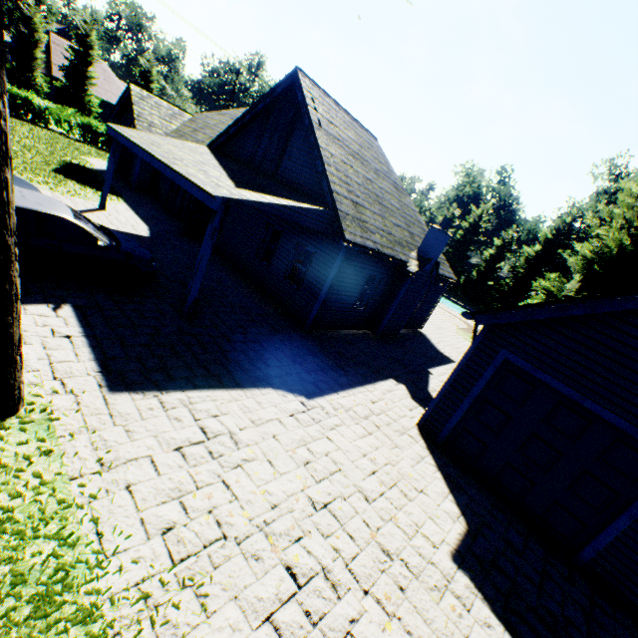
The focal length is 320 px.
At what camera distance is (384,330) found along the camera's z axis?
47.3 ft

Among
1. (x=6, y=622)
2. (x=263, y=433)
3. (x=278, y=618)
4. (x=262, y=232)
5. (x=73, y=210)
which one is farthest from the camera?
(x=262, y=232)

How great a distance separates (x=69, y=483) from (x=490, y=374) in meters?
8.07

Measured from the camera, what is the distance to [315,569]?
4.22 m

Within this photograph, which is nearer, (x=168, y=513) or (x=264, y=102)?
(x=168, y=513)

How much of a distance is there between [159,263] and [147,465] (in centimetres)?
823

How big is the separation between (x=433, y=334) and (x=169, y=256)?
15.0m

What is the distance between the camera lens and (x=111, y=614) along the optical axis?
3.04 meters

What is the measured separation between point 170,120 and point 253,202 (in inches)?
644

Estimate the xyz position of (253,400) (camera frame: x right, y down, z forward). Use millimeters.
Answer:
(-1378, 1715, 6734)

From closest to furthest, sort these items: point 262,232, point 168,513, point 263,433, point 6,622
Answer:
point 6,622
point 168,513
point 263,433
point 262,232

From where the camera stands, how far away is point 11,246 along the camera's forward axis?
3.38m

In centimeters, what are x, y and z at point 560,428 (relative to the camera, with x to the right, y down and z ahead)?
(513, 232, 677)

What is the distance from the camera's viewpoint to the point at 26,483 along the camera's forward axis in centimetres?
366

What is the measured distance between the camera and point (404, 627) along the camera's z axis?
4.07m

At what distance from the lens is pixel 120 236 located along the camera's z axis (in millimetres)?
8570

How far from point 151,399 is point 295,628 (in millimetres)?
3920

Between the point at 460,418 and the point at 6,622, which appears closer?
the point at 6,622

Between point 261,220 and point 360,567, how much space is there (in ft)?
38.9

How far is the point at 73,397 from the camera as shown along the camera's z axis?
16.2 ft

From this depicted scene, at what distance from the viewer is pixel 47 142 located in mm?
20438

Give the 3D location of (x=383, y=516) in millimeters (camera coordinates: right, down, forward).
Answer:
(1105, 3402, 5484)

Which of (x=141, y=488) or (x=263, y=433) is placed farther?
(x=263, y=433)
